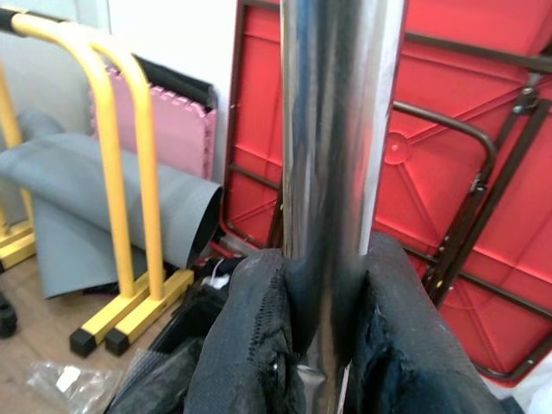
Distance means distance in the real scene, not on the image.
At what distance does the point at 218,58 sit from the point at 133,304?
74.2 centimetres

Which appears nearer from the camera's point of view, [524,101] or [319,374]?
[319,374]

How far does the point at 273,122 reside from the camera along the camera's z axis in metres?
0.870

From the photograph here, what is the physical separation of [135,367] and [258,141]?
0.580 meters

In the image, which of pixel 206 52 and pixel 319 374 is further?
pixel 206 52

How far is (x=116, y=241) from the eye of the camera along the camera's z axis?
2.977 ft

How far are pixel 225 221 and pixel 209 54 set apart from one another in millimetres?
487

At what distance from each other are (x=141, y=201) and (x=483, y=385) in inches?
36.62

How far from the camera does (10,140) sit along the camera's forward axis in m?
0.994

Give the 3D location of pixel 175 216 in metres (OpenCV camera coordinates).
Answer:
(-0.268, 0.036, 0.931)

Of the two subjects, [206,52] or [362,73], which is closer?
[362,73]

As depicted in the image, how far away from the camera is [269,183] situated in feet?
3.087

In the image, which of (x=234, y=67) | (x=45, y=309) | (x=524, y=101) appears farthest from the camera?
(x=45, y=309)

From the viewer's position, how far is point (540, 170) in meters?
0.603

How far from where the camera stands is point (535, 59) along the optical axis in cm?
54.4

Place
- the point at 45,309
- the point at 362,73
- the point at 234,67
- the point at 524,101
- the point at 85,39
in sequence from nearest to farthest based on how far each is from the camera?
1. the point at 362,73
2. the point at 524,101
3. the point at 85,39
4. the point at 234,67
5. the point at 45,309

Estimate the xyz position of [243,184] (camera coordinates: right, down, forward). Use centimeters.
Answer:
(-9.3, -5.5, 100.0)

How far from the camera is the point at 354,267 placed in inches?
2.85

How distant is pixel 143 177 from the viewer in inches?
31.92

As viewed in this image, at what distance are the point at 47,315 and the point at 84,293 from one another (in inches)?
4.33

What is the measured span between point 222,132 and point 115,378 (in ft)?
2.327

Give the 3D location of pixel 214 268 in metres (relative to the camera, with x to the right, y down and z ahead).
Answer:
(-0.203, 0.214, 1.147)

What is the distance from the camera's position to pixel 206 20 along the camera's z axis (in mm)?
932
